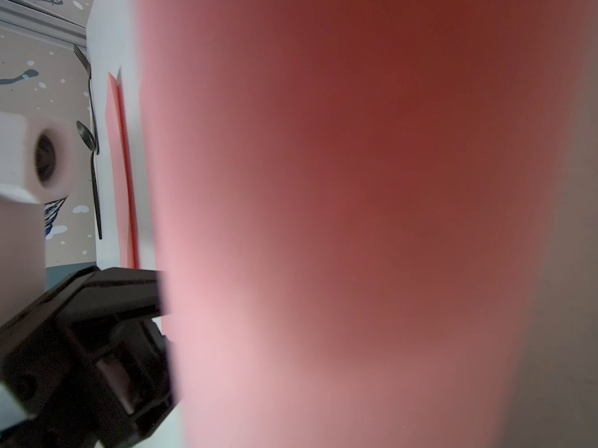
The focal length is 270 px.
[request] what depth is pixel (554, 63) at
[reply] The camera is 6.3 cm from pixel (554, 63).
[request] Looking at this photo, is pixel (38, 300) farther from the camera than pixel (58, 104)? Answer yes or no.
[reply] No
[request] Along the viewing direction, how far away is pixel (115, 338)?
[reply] Estimated at 11.8 cm.
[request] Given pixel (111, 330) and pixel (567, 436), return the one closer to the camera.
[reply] That's pixel (567, 436).
